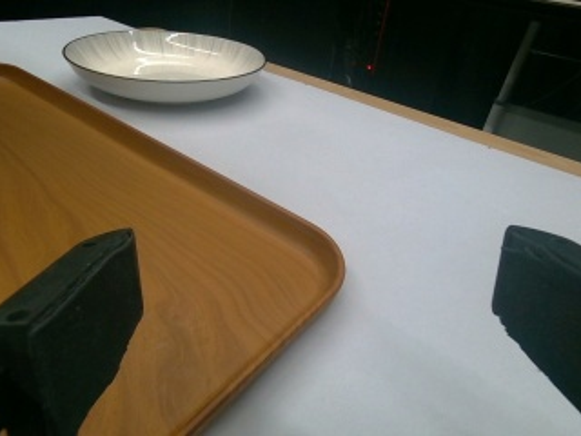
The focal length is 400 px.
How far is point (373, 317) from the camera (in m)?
0.17
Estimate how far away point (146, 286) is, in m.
0.17
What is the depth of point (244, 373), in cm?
12.6
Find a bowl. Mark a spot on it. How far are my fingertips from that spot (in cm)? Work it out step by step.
Where the fingertips would meet: pixel (313, 240), depth: about 11.2 cm
Bowl: pixel (158, 66), depth: about 41.3 cm
Forward = object depth - fingertip depth = 41.3 - 11.2 = 30.1 cm
Right of the fingertips: about -13.9 cm
Down from the fingertips: about -16.6 cm
Total distance = sqrt(forward^2 + right^2 + down^2) = sqrt(30.1^2 + (-13.9)^2 + (-16.6)^2) = 37.1 cm
